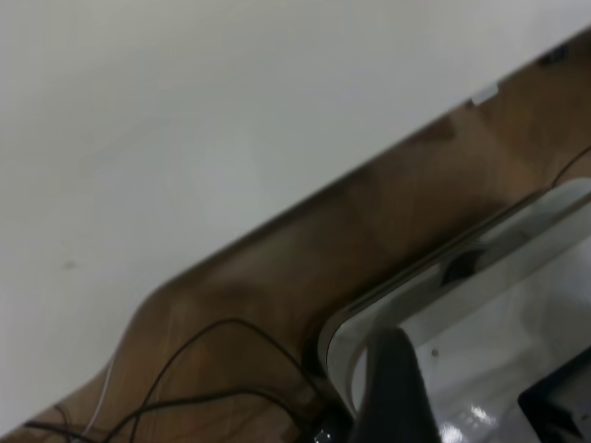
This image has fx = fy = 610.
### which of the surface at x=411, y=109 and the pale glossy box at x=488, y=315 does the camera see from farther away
the pale glossy box at x=488, y=315

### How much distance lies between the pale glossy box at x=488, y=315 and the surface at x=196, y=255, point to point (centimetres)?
59.8 centimetres

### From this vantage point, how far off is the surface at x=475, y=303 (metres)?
0.851 metres

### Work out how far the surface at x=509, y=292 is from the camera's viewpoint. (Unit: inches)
33.5 inches

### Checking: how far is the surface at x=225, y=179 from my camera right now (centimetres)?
35.8 centimetres

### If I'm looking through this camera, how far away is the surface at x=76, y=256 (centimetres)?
34.4 centimetres

